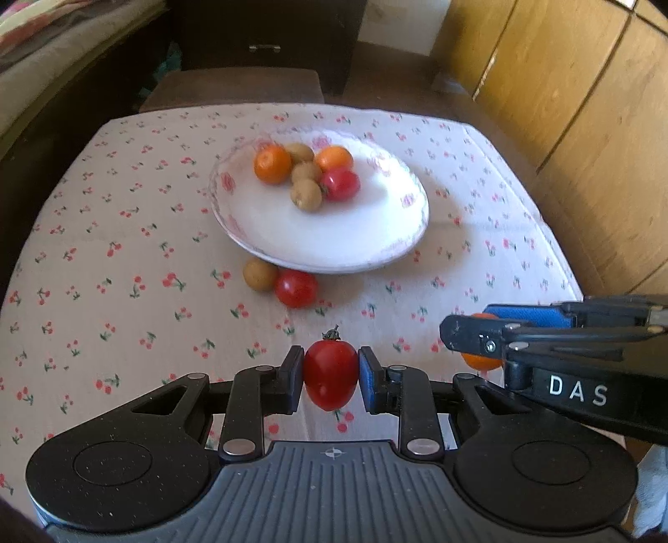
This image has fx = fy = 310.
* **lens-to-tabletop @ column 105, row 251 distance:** 8.2 inches
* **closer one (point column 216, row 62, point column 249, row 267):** point column 249, row 267
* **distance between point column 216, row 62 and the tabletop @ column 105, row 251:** 33.0 inches
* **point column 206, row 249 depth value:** 9.1 inches
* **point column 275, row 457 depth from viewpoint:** 2.2 inches
